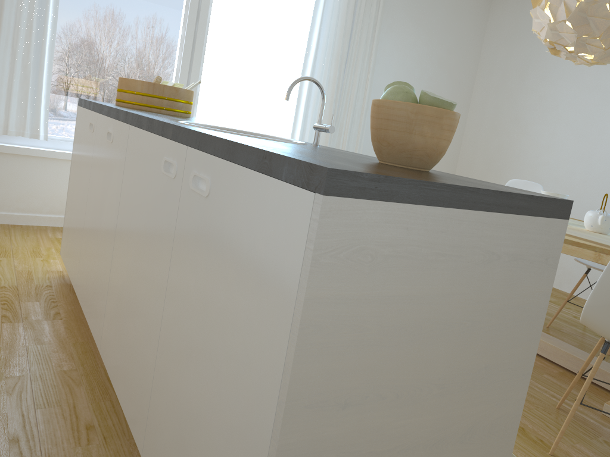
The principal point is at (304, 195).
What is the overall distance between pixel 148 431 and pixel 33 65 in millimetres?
2945

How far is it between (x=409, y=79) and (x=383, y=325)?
4.60 metres

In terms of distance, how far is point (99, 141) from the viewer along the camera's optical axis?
2.18 m

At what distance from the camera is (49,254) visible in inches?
123

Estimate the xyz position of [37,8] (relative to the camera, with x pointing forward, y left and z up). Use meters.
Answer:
(3.44, 1.74, 1.22)

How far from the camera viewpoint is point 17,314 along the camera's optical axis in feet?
7.45

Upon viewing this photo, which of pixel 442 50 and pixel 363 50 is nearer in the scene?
pixel 363 50

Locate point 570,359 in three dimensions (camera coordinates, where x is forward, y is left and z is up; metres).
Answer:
(2.73, -1.37, -0.85)

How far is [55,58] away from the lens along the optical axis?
3.66 metres

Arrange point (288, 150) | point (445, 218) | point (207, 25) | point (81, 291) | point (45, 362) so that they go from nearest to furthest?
point (445, 218), point (288, 150), point (45, 362), point (81, 291), point (207, 25)

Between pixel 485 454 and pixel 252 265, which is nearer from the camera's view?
pixel 252 265

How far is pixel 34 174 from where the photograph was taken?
3.65m

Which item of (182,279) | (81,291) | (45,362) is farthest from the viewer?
(81,291)

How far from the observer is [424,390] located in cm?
94

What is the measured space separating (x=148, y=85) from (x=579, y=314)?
342cm

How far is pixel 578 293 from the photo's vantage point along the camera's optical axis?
14.7ft

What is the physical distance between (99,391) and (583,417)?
6.42 ft

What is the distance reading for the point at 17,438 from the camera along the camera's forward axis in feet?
4.89

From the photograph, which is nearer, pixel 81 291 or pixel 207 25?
pixel 81 291

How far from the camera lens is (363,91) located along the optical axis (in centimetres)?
485

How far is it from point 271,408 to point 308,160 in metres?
0.39

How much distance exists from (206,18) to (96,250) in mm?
2601

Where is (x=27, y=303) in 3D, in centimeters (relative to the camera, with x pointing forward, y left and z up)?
(240, 126, -49)
